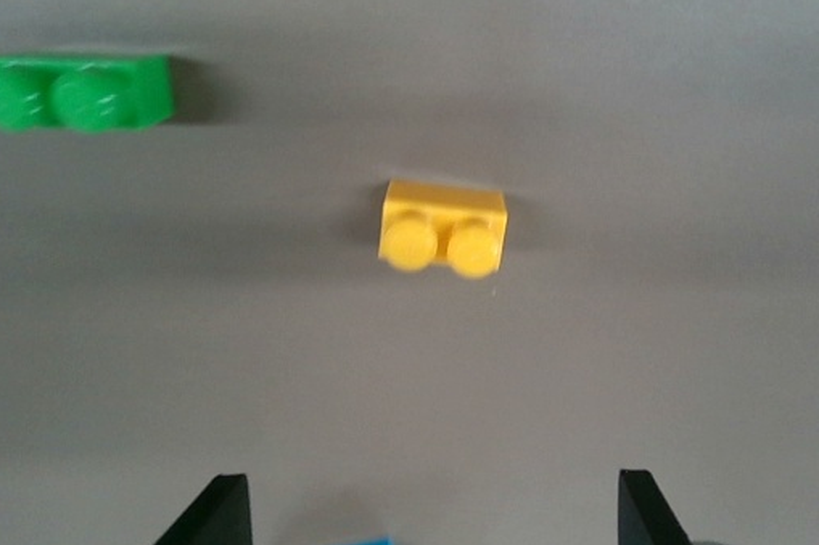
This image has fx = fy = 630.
gripper opening for the block at (x=433, y=224) - 6.2 centimeters
the block at (x=433, y=224) camera range - 31.4 centimeters
